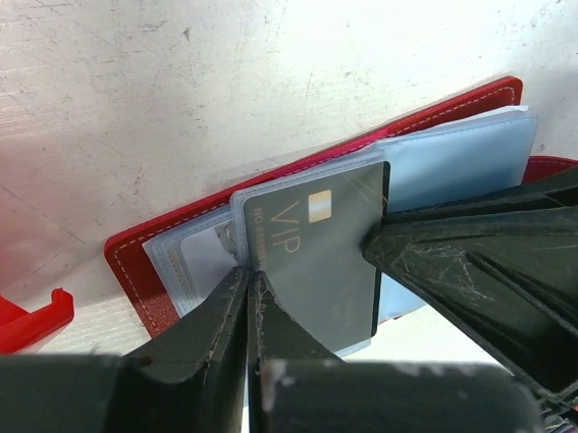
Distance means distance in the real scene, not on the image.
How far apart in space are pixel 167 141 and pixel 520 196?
124 mm

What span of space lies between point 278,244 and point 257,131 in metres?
0.039

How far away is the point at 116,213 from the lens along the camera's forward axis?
0.128 metres

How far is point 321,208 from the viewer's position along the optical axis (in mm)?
151

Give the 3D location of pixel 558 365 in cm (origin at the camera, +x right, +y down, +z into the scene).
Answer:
(8.8, 4.9, 14.8)

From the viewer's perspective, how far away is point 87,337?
5.82 inches

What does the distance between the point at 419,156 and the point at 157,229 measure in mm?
94

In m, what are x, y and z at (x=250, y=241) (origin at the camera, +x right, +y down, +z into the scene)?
(-0.013, 0.008, 0.145)

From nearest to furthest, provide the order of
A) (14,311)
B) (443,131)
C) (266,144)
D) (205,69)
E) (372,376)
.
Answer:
(372,376) → (14,311) → (205,69) → (266,144) → (443,131)

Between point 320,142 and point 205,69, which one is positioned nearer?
point 205,69

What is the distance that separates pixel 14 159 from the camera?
0.354ft

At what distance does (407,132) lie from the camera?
0.160 meters

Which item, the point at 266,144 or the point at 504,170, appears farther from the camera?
the point at 504,170

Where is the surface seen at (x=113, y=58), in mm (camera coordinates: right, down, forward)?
(-43, -39, 106)

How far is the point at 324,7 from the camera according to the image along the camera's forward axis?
0.123m

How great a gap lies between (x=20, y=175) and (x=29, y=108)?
0.018m

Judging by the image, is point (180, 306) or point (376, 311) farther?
point (376, 311)

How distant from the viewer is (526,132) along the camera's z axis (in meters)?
0.170

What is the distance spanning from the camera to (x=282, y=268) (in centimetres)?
15.6

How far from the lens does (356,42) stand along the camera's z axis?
0.439 feet

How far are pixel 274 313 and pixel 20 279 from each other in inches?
3.18

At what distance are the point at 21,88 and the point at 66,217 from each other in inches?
1.47

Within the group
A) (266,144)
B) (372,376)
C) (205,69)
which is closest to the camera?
(372,376)
